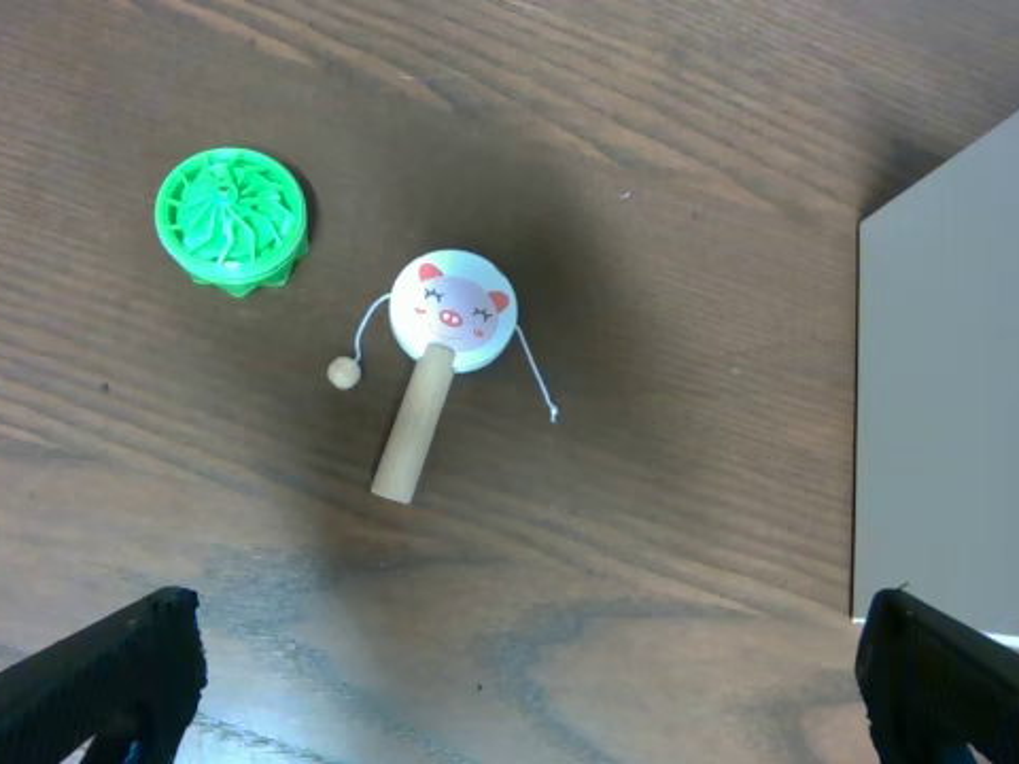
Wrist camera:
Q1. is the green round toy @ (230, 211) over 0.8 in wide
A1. yes

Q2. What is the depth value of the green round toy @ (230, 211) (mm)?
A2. It's about 244 mm away.

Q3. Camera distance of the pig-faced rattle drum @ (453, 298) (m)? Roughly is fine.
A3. 0.27 m or so.

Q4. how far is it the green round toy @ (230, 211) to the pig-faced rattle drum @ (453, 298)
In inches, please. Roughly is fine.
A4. 3 in or so.

